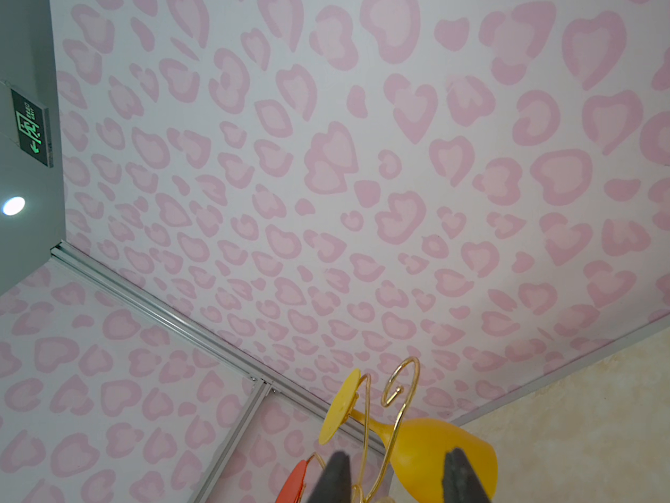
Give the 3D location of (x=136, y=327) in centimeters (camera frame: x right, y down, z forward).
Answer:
(-45.4, 17.1, 92.2)

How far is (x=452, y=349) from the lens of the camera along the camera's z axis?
655mm

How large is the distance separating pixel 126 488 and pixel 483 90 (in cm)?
90.6

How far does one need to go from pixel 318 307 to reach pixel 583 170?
1.716ft

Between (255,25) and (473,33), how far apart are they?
0.898ft

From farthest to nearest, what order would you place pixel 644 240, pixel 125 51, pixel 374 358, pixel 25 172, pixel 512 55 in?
pixel 25 172
pixel 374 358
pixel 125 51
pixel 644 240
pixel 512 55

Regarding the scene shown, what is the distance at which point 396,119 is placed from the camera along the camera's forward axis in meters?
0.467

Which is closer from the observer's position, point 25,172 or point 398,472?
point 398,472

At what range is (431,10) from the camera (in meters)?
0.383

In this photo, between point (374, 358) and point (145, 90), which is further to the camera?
point (374, 358)

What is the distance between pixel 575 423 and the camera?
0.462 m

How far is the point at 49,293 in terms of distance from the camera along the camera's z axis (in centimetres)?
90.1

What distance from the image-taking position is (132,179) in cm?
74.9

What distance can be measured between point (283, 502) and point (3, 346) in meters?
0.757

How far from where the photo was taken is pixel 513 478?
0.516 metres

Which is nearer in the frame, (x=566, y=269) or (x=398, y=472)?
(x=398, y=472)

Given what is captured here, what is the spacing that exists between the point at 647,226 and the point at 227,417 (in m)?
0.899

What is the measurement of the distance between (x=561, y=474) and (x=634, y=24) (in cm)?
51.6

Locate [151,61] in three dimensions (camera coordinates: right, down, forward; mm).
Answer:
(-257, -256, 582)

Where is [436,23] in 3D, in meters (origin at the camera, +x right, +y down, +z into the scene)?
(0.114, -0.233, 0.388)

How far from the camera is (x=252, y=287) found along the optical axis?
0.796 metres

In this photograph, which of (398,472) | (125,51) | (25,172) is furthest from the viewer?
(25,172)

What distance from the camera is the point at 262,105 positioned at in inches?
21.45
